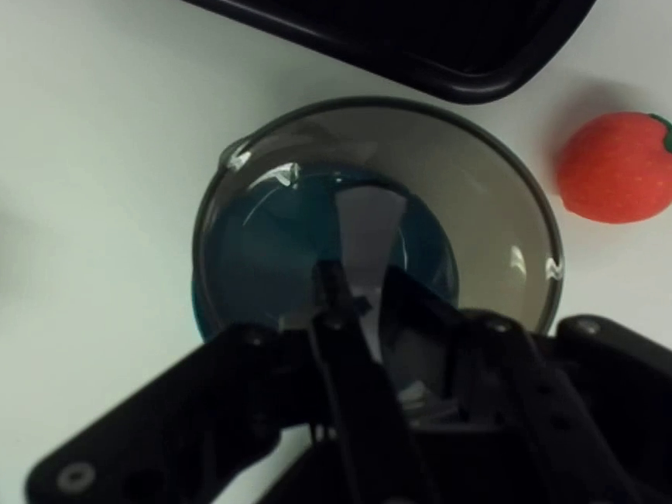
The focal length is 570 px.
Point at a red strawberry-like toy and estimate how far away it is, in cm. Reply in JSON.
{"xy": [622, 167], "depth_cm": 25.6}
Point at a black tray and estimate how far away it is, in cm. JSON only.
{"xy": [293, 29], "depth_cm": 27.4}
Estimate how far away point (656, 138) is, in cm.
25.4
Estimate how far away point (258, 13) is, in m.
0.28
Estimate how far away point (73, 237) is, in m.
0.34
